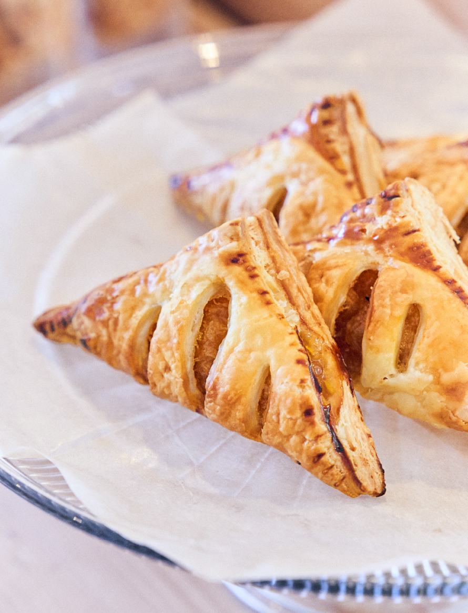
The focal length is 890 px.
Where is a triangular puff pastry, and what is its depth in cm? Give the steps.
Pixel: (233, 348)
Edges: (122, 277), (383, 478)
Size in the image = √((383 − 122)² + (478 − 277)²) = 329 px
True size ≈ 9.5 cm
Distance = focal length × true size ÷ size in the image = 890 × 9.5 ÷ 329 = 25.7 cm
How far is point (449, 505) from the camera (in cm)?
25.7
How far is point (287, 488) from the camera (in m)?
0.263
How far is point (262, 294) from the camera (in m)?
0.253
